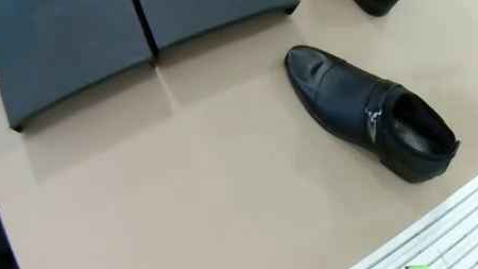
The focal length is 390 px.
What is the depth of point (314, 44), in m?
0.580
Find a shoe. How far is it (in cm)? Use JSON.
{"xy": [360, 107], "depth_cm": 49.4}
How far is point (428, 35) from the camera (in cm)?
63.3
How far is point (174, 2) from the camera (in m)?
0.465
